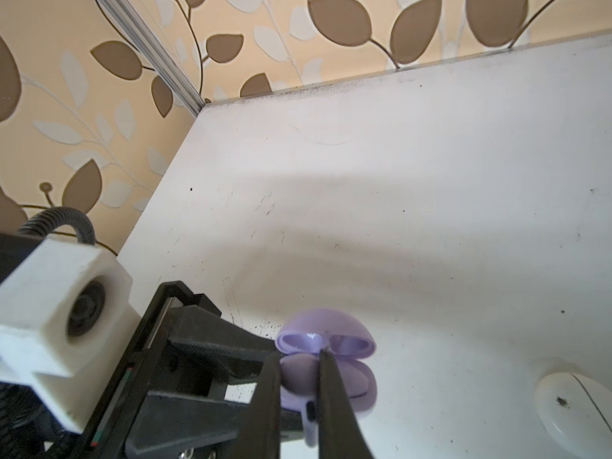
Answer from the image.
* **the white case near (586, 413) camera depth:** 18.8 centimetres
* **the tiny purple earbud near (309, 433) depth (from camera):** 9.4 centimetres
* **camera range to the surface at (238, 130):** 54.1 centimetres
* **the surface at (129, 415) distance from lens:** 11.4 centimetres
